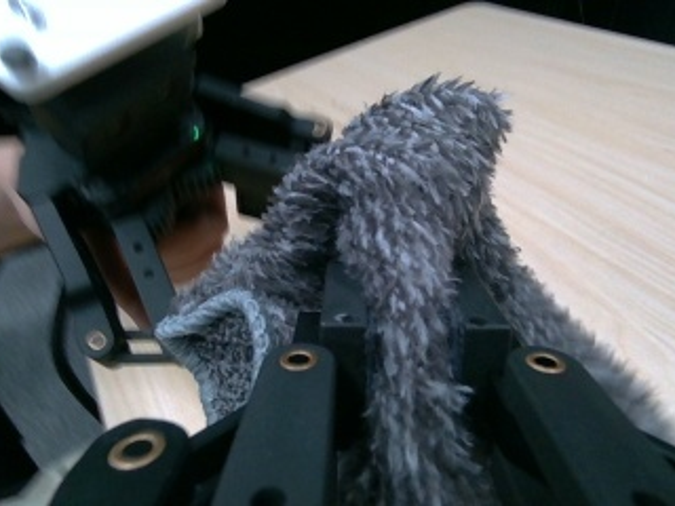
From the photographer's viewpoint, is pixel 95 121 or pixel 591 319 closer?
pixel 95 121

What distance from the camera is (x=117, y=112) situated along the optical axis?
143 millimetres

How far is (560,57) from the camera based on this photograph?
0.483 meters

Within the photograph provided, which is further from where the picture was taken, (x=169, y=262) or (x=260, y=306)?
(x=169, y=262)

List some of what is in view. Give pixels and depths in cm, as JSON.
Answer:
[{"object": "fuzzy grey cloth", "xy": [399, 211], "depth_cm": 7.9}]

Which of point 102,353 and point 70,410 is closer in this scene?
point 102,353

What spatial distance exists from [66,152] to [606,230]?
29.7 cm

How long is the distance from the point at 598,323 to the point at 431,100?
0.207 metres

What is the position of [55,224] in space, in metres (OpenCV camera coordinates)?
(-0.090, -0.009, 0.148)

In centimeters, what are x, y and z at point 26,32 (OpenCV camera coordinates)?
(-7.7, -5.5, 11.5)

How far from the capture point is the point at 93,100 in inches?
5.32

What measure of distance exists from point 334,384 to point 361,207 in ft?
0.102

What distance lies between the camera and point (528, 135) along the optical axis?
38.2cm

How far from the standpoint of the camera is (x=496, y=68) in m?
0.487

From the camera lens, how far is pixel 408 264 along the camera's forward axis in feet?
0.244

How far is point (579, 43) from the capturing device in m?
0.502

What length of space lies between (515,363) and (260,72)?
651 mm

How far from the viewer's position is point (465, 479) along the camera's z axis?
70 millimetres
